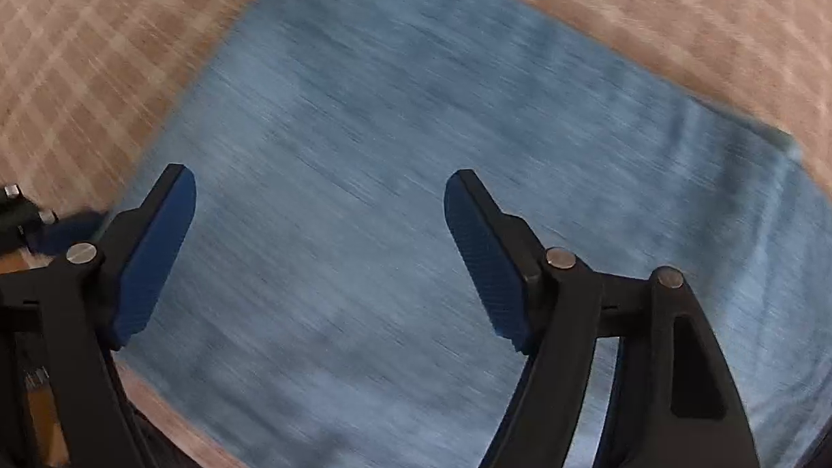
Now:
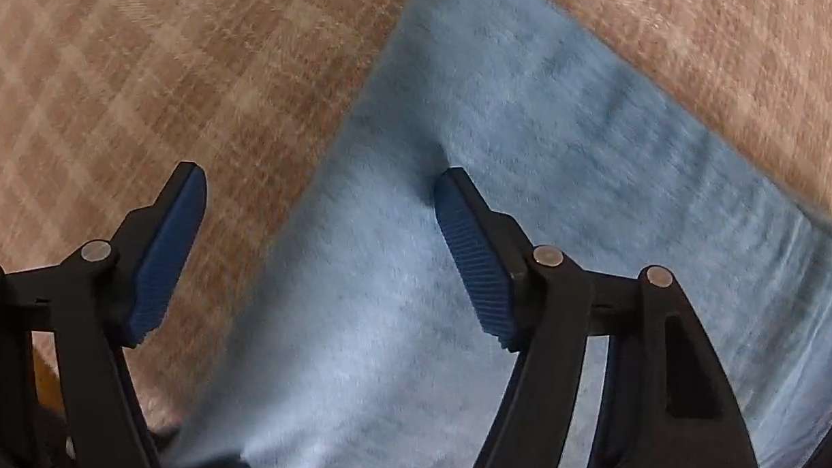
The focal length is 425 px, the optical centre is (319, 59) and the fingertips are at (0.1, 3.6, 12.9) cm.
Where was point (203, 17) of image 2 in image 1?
out of view
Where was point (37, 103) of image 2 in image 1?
[56, 49]
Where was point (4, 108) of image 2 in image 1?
[28, 57]
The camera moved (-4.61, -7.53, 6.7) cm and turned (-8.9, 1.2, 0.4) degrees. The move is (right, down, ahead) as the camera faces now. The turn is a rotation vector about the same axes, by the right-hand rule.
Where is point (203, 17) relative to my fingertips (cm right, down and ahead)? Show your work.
Match in image 1: out of view, so can't triangulate
Depth: about 18.8 cm
Right of the camera: about -5.3 cm
Down from the camera: about -1.9 cm
Offset = (right, down, depth) - fingertips = (-5.3, -1.9, 18.8) - (0.1, 3.6, 12.9) = (-5.4, -5.5, 5.9) cm
Between the fingers? no
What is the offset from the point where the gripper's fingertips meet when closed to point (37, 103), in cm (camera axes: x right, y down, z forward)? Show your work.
Match in image 1: (56, 49)
Lens distortion: too large to triangulate
Depth: about 20.1 cm
Right of the camera: about -16.0 cm
Down from the camera: about 2.5 cm
Offset = (right, down, depth) - fingertips = (-16.0, 2.5, 20.1) - (0.1, 3.6, 12.9) = (-16.1, -1.1, 7.2) cm
Between the fingers? no
